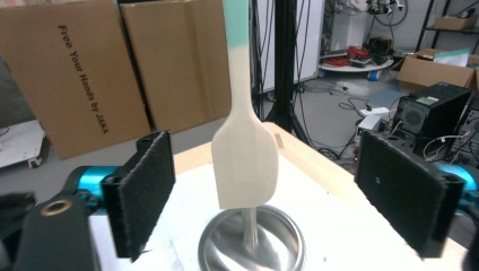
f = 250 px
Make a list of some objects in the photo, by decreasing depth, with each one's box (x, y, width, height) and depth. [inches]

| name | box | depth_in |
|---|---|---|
| red cable | [322, 56, 27, 11] | 104.7 |
| red cable | [346, 46, 23, 13] | 101.9 |
| white wheeled cart | [319, 60, 74, 21] | 100.9 |
| brown cardboard box | [434, 16, 44, 14] | 90.5 |
| brown cardboard box | [398, 49, 81, 42] | 83.1 |
| brown cardboard box | [121, 0, 109, 132] | 64.7 |
| brown cardboard box | [0, 0, 150, 158] | 56.7 |
| black computer tower | [446, 93, 33, 75] | 52.4 |
| black computer tower | [393, 82, 78, 74] | 50.7 |
| metal bowl | [199, 206, 106, 65] | 13.0 |

